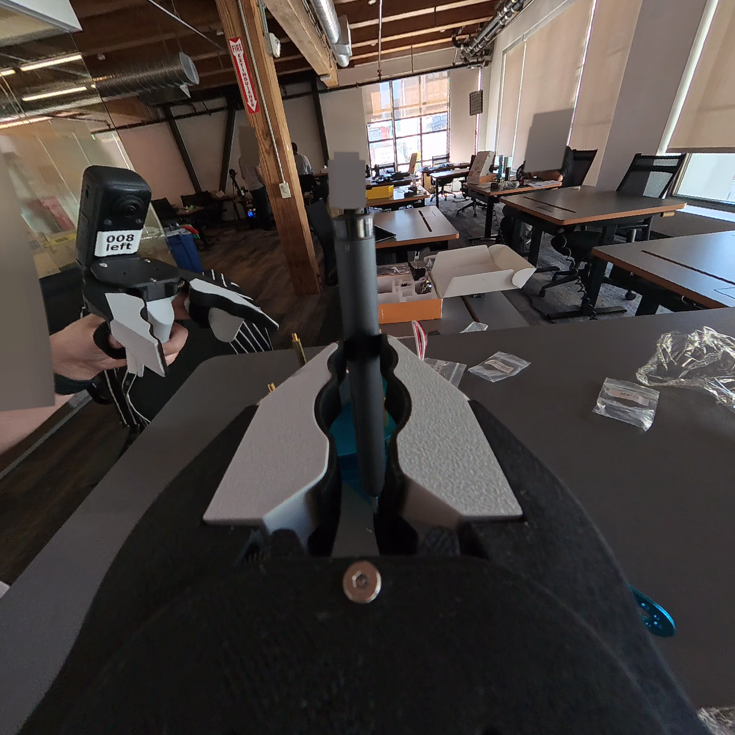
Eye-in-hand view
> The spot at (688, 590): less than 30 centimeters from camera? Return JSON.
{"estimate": true}
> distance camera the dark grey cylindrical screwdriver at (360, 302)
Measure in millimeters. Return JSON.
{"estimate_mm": 130}
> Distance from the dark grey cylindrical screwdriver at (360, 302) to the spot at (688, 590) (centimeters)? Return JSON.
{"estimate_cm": 23.7}
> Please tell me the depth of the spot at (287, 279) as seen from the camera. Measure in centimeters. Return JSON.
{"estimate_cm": 413.5}
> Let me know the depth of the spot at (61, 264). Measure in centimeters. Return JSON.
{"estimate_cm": 226.4}
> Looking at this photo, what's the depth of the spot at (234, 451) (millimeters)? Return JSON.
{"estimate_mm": 78}
